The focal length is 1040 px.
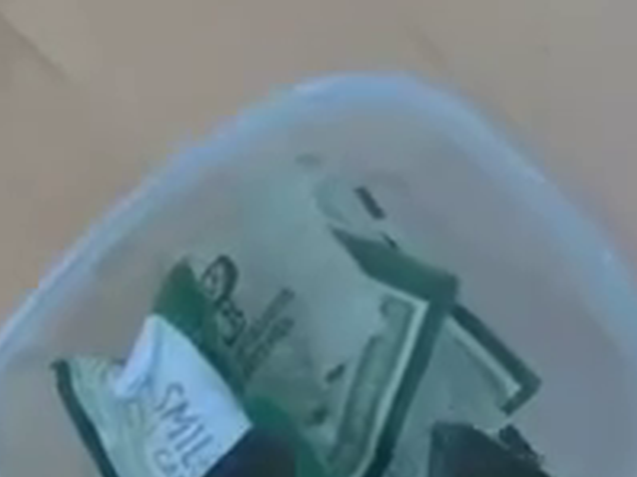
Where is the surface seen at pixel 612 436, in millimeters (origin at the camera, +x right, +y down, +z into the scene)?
(50, 34, 181)

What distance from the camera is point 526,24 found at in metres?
0.19

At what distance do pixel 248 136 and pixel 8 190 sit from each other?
4.3cm

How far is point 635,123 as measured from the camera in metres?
0.19

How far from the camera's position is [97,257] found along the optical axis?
175 mm

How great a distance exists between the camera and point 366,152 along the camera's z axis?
0.18 metres

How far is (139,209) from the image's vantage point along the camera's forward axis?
6.96 inches

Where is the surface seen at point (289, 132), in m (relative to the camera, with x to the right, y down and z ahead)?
(-0.005, -0.018, 0.180)

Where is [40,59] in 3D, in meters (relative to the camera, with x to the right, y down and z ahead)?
(-0.049, -0.031, 0.181)

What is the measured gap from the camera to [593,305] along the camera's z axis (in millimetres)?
182

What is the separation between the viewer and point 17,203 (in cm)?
17.7

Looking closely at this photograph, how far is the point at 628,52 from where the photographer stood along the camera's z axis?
0.611 ft

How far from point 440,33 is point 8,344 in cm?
9.2

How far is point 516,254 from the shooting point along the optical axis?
0.599ft

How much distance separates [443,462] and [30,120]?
11.2 centimetres

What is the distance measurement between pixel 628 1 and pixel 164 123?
0.272ft
